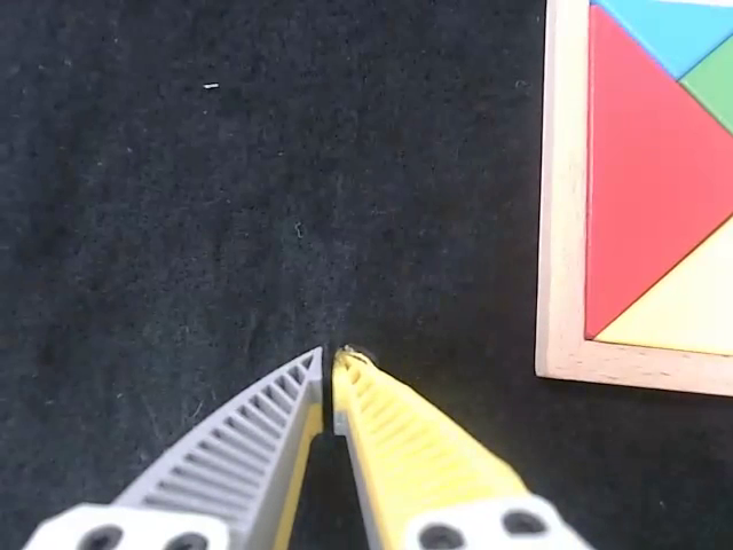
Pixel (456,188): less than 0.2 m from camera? Yes.
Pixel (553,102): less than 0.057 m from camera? No.
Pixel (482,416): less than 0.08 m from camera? No.
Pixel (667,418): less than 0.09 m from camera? No.
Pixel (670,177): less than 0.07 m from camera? No.
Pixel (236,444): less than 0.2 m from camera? Yes.
